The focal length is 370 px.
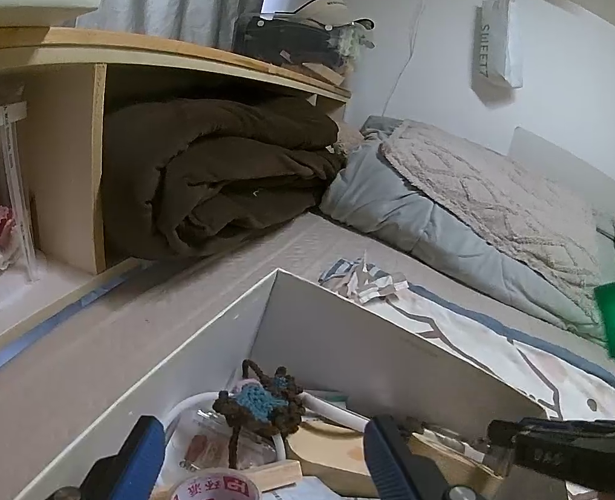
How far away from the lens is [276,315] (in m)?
0.30

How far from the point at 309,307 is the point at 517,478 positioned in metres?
0.21

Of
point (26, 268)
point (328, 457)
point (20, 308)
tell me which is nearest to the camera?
point (328, 457)

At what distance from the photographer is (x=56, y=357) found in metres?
0.29

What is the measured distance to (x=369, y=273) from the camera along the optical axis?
0.55 metres

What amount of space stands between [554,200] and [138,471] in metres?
1.15

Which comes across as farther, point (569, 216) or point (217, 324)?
point (569, 216)

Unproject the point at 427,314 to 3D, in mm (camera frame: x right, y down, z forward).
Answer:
(184, 91, 543)

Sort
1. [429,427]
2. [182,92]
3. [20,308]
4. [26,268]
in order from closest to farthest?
[429,427] → [20,308] → [26,268] → [182,92]

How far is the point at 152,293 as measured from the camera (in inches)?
16.96

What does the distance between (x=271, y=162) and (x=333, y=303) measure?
1.013 ft

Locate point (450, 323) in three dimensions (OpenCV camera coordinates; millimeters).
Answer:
(220, 102, 533)

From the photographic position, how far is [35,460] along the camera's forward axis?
19.4cm

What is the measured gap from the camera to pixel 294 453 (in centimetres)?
19.7

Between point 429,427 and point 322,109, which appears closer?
point 429,427

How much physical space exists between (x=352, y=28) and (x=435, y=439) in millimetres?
1052

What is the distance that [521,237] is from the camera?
2.589ft

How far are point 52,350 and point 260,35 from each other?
3.425 ft

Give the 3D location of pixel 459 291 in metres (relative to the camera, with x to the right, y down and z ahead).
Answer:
(0.319, 0.073, 0.733)

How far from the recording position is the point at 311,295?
28.9cm

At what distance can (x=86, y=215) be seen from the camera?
14.23 inches

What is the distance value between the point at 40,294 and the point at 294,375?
0.29m

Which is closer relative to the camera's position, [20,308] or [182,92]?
[20,308]
